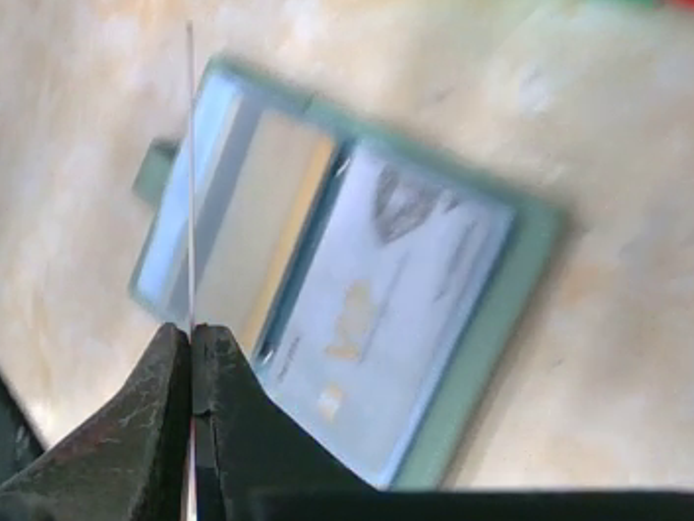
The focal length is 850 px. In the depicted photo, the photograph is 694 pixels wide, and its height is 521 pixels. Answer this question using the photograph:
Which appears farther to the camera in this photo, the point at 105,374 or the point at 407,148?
the point at 105,374

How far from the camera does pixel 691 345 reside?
0.711 feet

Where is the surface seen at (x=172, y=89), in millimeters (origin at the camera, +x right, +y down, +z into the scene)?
(-73, -71, 346)

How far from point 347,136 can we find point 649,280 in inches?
4.00

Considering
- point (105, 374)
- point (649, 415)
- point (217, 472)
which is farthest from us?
point (105, 374)

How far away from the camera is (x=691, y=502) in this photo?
3.7 centimetres

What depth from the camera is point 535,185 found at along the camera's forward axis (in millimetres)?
244

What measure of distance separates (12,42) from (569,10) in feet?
1.028

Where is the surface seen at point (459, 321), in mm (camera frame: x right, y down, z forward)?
(30, 17, 247)

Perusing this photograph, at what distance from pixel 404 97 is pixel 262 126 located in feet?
0.176

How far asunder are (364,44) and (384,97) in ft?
0.069

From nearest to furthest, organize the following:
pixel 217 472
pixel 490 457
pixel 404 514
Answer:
pixel 404 514, pixel 217 472, pixel 490 457

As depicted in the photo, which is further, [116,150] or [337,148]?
[116,150]

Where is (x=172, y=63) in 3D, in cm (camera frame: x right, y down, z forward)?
(-7.3, -8.2, 34.7)

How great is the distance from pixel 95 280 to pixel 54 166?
0.225 ft

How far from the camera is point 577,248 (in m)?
0.236

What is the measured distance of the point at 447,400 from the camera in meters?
0.252

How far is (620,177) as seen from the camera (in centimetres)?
22.9

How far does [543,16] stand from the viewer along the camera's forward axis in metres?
0.244

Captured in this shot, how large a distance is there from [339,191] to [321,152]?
1.6 centimetres

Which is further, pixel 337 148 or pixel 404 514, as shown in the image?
pixel 337 148

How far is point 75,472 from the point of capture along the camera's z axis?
8.0 centimetres

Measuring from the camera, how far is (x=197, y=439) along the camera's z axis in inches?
3.66
